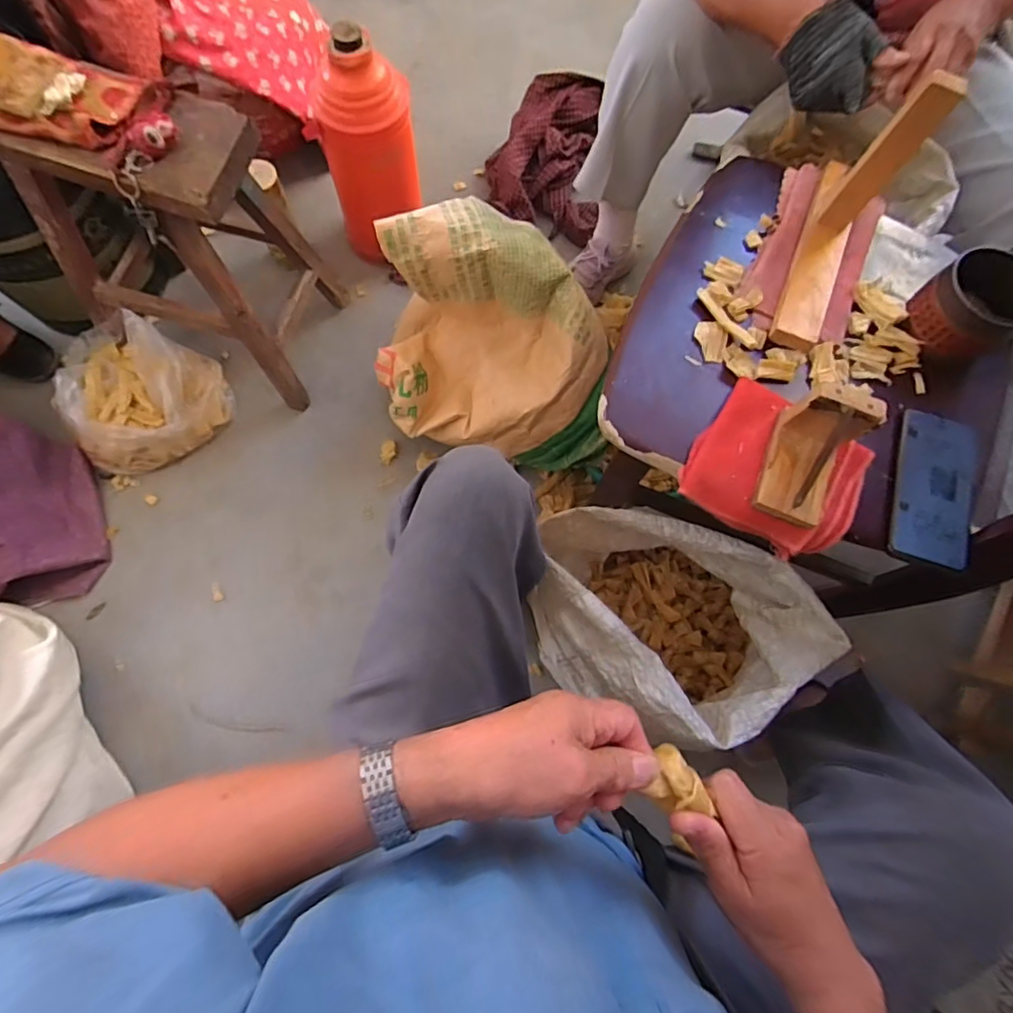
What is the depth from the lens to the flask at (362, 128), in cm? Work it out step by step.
Edges: (353, 22), (380, 265)
Actual size across the view ≈ 41.7 cm
Size in pixels = √((380 - 353)² + (265 - 22)²) = 244 px
Focal length ≈ 550 px
Distance from the camera = focal length × actual size / size in pixels = 550 × 41.7 / 244 = 94.0 cm
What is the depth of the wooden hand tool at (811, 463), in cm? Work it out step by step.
Edges: (854, 385), (770, 514)
Actual size across the view ≈ 14.3 cm
Size in pixels = √((854 - 770)² + (514 - 385)²) = 154 px
Distance from the camera = focal length × actual size / size in pixels = 550 × 14.3 / 154 = 51.1 cm
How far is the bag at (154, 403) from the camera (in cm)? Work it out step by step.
Edges: (83, 452), (220, 363)
Actual size across the view ≈ 28.2 cm
Size in pixels = √((220 - 83)² + (452 - 363)²) = 163 px
Distance from the camera = focal length × actual size / size in pixels = 550 × 28.2 / 163 = 95.2 cm
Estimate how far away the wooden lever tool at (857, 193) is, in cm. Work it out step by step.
Edges: (936, 71), (777, 343)
Actual size across the view ≈ 31.2 cm
Size in pixels = √((936 - 777)² + (343 - 71)²) = 315 px
Distance from the camera = focal length × actual size / size in pixels = 550 × 31.2 / 315 = 54.5 cm
